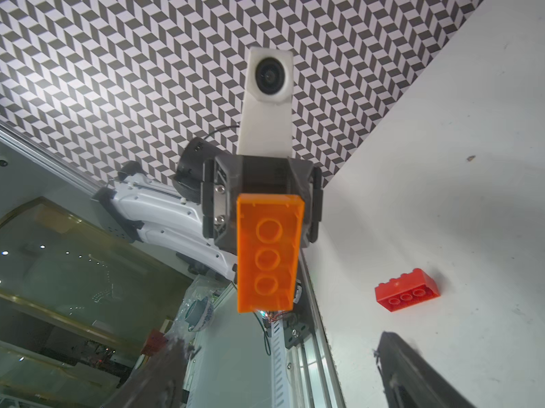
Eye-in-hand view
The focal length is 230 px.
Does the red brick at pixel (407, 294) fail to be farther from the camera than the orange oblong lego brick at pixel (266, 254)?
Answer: No
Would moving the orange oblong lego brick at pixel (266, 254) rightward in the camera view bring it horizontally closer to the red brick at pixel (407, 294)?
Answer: Yes
